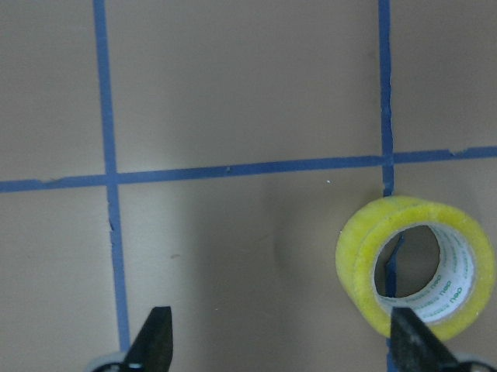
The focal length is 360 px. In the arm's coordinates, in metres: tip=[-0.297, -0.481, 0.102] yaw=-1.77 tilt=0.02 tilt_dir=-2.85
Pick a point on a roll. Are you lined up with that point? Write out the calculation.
Roll: at (454, 297)
Going straight down, the gripper lands at: (265, 243)
Gap right in the image ≈ 0.134 m
Gap up in the image ≈ -0.035 m
Image right, in the arm's axes = (cos(yaw), sin(yaw)) = (cos(-1.77), sin(-1.77)) = (-0.198, -0.980)
Image up, in the arm's axes = (-sin(yaw), cos(yaw)) = (0.980, -0.198)
Move = gap right · image right + gap up · image up = 0.134 · (-0.198, -0.980) + (-0.035) · (0.980, -0.198) = (-0.061, -0.124) m
Target = tip + move = (-0.297, -0.481) + (-0.061, -0.124) = (-0.358, -0.605) m
Length of the move = √((-0.061)² + (-0.124)²) = 0.138 m
Lined up (within 0.02 m)? 0.138 ≥ 0.02, so no
